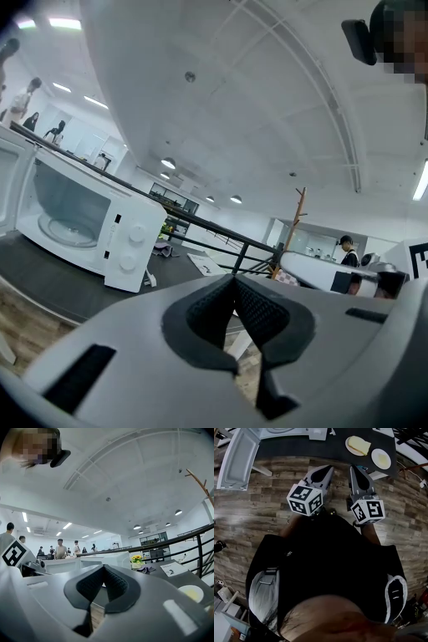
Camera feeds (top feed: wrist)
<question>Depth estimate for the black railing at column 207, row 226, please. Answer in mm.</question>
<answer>1219 mm</answer>
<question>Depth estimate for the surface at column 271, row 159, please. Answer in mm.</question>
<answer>3348 mm</answer>
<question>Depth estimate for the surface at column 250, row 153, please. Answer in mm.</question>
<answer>3523 mm</answer>
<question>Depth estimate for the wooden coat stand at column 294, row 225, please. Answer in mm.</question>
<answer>1027 mm</answer>
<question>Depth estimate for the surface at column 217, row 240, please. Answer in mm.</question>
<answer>6786 mm</answer>
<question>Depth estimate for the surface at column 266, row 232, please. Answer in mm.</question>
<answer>4925 mm</answer>
